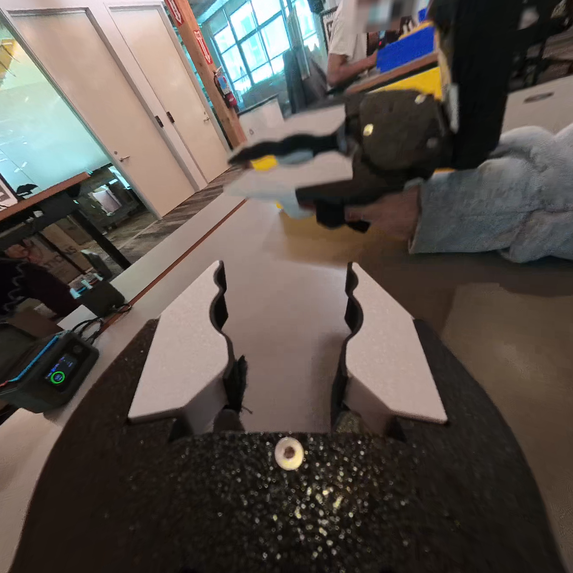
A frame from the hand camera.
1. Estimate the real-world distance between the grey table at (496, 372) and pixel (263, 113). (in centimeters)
475.7 centimeters.
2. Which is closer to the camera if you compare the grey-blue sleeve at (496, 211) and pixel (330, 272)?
The grey-blue sleeve at (496, 211).
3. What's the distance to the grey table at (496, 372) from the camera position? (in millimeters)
142 millimeters.
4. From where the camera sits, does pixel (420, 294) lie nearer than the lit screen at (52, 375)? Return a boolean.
True
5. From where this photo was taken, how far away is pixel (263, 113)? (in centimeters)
390.9 centimeters.
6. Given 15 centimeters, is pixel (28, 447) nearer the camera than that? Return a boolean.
False
